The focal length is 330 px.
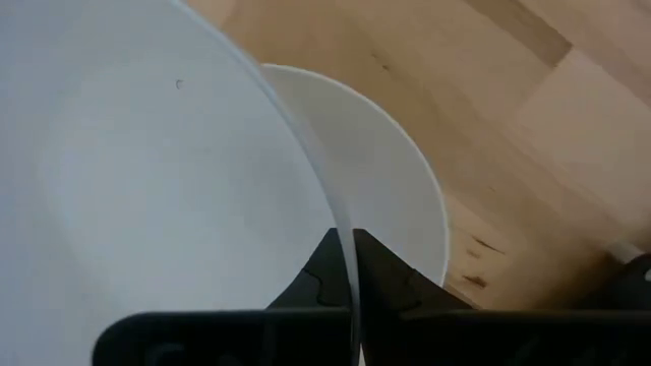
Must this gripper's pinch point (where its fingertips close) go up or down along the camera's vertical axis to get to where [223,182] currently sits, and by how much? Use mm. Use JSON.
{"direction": "up", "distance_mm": 20}

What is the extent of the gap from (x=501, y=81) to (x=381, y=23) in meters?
0.069

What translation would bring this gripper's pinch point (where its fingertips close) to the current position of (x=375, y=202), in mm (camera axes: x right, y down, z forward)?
(18, -9, 74)

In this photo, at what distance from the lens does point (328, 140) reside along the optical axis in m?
0.182

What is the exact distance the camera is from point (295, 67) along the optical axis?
17.9cm

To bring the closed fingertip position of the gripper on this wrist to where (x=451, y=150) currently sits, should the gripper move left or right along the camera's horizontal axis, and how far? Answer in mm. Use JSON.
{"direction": "right", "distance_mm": 60}

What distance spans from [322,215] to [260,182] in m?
0.027

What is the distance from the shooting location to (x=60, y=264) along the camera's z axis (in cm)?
14.2

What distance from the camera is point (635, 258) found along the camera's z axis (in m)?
0.184

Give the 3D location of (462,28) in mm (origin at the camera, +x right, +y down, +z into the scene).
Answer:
(69, -78, 163)

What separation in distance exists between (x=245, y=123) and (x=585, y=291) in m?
0.221

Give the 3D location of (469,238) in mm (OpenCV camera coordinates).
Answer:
(88, 32, 198)

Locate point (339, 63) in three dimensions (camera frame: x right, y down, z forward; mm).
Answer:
(8, -65, 176)

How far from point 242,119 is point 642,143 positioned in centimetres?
20.2

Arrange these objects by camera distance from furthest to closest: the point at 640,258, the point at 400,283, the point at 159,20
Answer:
the point at 640,258
the point at 159,20
the point at 400,283

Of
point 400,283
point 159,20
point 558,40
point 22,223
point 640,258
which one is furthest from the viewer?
point 640,258

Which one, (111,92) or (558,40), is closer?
(111,92)

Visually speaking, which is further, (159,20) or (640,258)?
(640,258)

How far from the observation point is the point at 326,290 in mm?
66

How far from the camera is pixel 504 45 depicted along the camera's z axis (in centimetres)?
16.4

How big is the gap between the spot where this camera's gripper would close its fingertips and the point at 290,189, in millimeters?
34

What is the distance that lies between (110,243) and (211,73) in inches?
3.48

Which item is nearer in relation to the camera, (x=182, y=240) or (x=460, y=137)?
(x=182, y=240)

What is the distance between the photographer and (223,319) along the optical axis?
0.115 ft

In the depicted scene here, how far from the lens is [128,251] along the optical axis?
14.4 cm

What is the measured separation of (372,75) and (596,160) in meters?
0.129

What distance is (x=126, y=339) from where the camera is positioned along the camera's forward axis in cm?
3.5
